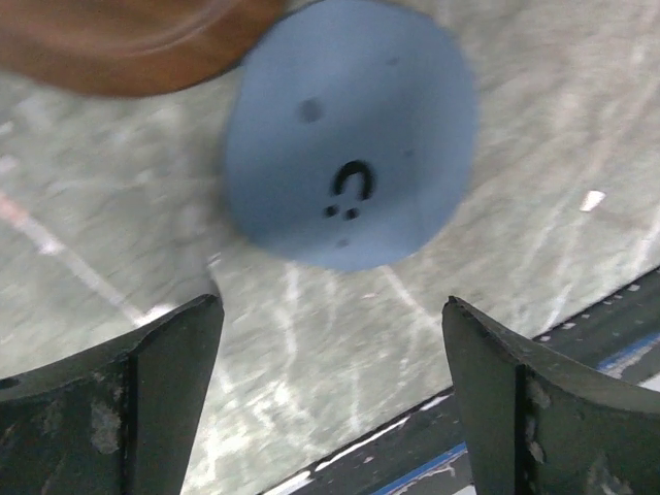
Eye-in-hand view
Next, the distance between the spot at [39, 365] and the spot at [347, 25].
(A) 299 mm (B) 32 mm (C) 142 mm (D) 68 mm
(C)
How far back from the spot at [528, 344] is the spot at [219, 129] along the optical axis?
22 mm
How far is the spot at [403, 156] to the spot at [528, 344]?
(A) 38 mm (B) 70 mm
(B)
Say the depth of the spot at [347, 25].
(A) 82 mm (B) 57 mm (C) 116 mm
(C)
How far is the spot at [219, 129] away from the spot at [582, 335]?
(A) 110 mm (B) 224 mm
(B)
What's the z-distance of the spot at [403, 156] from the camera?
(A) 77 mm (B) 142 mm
(B)
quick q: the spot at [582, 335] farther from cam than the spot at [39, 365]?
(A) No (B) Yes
(B)
